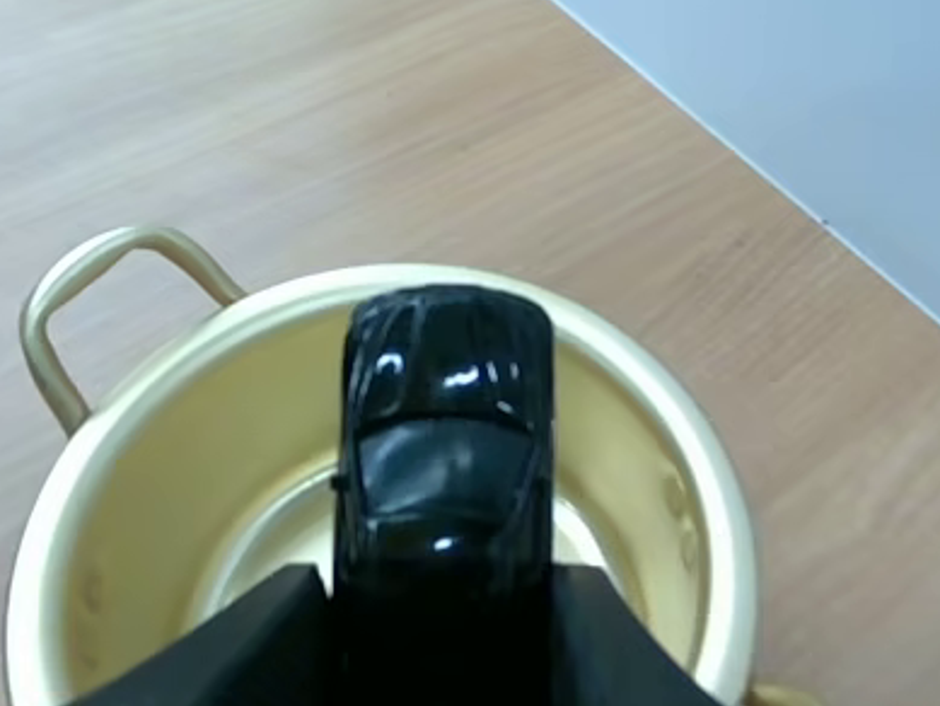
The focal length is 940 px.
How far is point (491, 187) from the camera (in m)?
0.38
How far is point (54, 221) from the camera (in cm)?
35.7
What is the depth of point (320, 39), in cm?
42.7
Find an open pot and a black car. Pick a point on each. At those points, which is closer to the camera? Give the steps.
Open pot: pixel (658, 470), depth ~ 22.7 cm
Black car: pixel (445, 417), depth ~ 11.6 cm
Comparison: 11.6 < 22.7
Closer: black car
